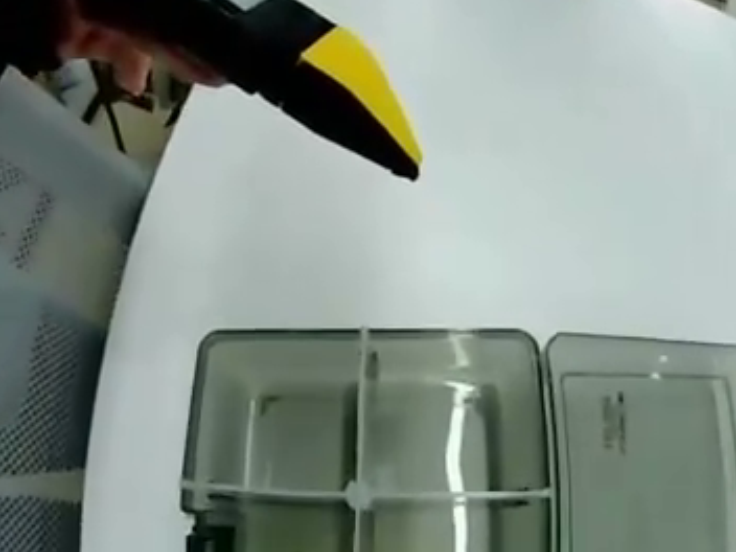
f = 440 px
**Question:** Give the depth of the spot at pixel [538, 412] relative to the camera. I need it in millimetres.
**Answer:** 135 mm

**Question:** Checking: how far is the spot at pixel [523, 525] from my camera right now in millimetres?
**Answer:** 129 mm

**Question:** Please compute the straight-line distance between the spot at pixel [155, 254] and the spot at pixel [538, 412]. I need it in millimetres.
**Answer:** 206 mm

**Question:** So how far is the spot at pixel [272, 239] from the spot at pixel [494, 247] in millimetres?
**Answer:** 111 mm

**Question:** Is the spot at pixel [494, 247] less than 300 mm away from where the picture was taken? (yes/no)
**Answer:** yes

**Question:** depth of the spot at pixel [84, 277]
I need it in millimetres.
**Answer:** 221 mm

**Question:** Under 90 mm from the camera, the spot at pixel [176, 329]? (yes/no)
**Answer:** no

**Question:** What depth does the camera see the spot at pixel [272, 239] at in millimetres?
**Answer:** 225 mm

